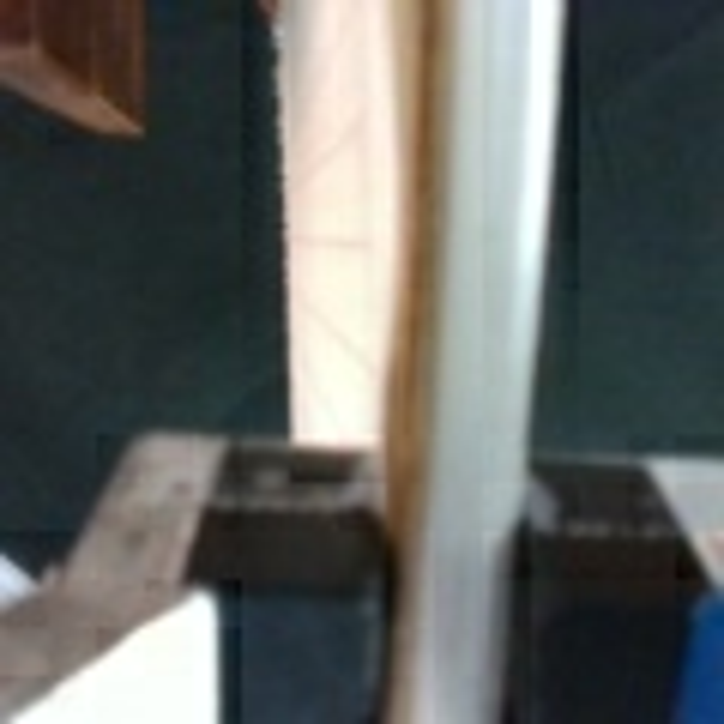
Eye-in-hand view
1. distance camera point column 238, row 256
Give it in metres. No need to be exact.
0.55 m
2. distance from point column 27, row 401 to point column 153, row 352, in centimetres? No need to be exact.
10 cm
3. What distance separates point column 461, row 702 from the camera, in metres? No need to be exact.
0.06 m
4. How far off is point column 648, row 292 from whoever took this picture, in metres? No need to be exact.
0.52 m
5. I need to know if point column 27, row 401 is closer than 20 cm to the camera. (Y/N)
N
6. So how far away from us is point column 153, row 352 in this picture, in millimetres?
583 mm
